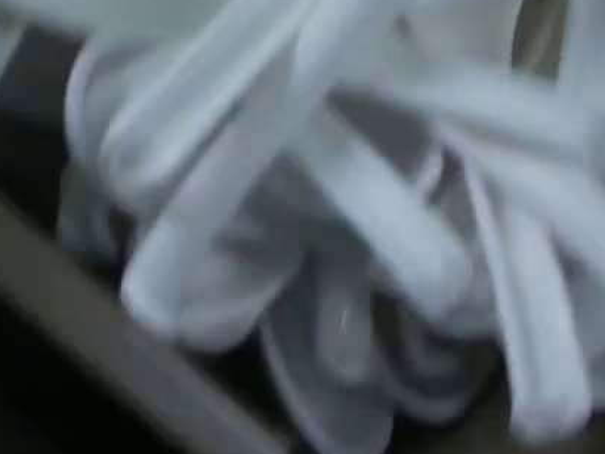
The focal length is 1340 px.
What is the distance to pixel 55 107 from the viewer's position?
0.280m

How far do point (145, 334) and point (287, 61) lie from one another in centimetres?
6.0

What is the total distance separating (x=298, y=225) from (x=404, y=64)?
4.1 cm

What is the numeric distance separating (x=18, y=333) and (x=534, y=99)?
14.2 centimetres

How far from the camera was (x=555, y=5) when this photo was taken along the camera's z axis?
28.5 centimetres

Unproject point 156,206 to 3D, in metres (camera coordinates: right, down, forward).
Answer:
(-0.029, -0.004, 0.261)

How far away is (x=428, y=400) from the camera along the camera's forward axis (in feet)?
1.045

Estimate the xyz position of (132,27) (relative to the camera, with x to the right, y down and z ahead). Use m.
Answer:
(-0.034, -0.040, 0.269)

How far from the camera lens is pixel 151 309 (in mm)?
262

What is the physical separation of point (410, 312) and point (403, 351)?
0.034 ft

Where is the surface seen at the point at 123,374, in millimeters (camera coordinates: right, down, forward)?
(-34, 28, 253)

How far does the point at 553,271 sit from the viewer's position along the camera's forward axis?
0.856ft

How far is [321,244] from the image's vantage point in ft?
0.953

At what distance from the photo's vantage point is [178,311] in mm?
269

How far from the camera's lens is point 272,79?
25.6cm

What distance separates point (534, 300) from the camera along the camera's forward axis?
26.0 cm
